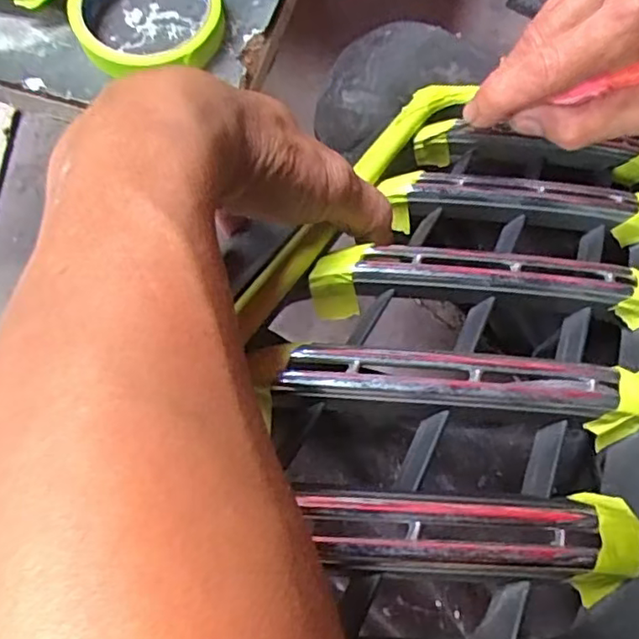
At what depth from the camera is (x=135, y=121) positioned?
171 mm

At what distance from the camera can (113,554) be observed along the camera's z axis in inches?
3.58

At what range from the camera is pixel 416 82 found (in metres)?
0.375

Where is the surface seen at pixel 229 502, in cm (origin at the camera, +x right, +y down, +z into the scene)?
(-1.5, 3.1, 10.7)

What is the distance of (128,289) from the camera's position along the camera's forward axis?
0.431 feet

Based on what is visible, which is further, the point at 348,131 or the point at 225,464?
the point at 348,131

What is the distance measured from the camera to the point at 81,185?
15.9 cm

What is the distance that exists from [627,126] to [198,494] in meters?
0.262

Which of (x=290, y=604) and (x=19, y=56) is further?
(x=19, y=56)

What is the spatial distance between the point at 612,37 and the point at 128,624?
0.853ft

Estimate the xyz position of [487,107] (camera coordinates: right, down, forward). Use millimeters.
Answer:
(76, -96, 280)

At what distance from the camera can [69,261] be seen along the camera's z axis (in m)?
0.139

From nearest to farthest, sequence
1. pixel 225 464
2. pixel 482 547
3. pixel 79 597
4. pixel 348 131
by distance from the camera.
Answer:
pixel 79 597
pixel 225 464
pixel 482 547
pixel 348 131

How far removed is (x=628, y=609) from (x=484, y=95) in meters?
0.213

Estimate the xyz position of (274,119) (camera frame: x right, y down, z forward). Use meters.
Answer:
(-0.015, -0.068, 0.216)

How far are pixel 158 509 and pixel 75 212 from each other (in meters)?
0.083

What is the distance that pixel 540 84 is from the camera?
263mm

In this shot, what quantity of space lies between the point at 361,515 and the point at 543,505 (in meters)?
0.058

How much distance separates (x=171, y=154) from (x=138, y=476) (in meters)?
0.093

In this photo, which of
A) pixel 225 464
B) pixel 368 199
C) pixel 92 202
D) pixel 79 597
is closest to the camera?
pixel 79 597

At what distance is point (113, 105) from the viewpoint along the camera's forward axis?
18.0 cm

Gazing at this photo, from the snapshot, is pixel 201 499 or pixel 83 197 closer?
pixel 201 499

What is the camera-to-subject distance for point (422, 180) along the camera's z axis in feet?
0.958
